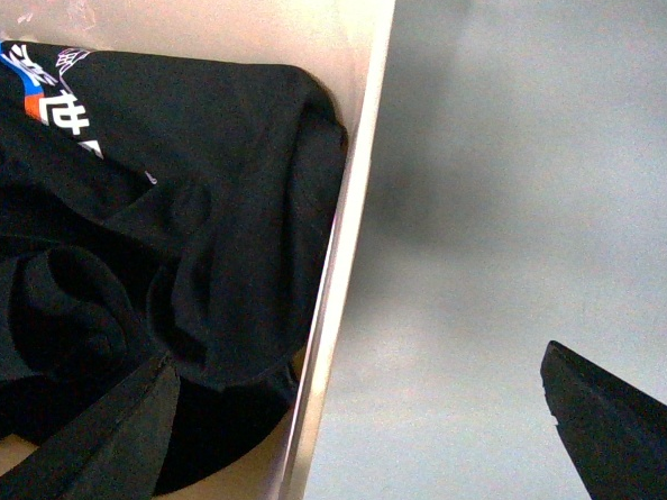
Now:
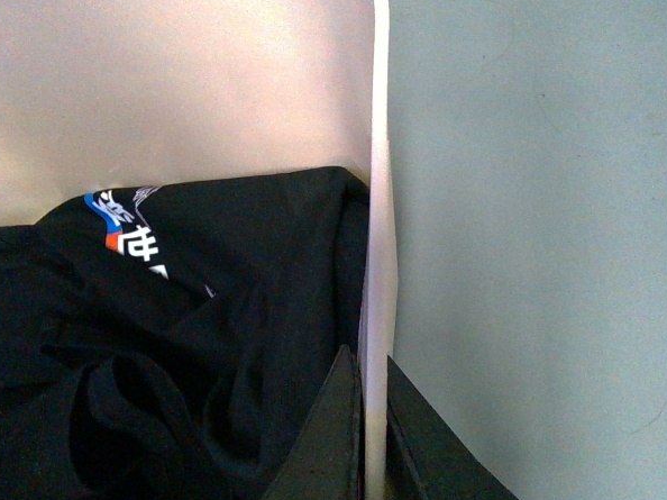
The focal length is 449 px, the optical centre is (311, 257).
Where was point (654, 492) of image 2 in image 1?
[644, 272]
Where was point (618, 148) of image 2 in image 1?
out of view
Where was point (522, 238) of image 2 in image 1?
[608, 21]
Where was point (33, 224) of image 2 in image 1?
out of view
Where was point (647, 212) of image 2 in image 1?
out of view
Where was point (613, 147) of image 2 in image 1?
out of view
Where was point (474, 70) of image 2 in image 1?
out of view
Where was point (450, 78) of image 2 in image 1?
out of view
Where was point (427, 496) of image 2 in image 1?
on the gripper
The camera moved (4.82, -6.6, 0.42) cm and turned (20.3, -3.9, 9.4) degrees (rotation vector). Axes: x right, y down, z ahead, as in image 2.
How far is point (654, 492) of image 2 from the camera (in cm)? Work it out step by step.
In image 1: (644, 272)
Lens distortion: small
With the camera's turn undone = (644, 272) rotated by (-20.3, 3.9, -9.4) degrees = (727, 379)
Disparity in y = 379 - 492 = -113 px
Pixels from centre = 379 - 257 = 122 px
Depth = (focal length × move down - pixels from centre × move ahead) / disparity = (449 × (-6.6) - 122 × 0.42) / (-113) = (-2963.4 - 51.24) / (-113) = -3014.64 / (-113) = 26.7 cm
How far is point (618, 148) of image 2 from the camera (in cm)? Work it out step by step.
In image 1: out of view, so can't triangulate
Depth by eye ≈ 32.4 cm
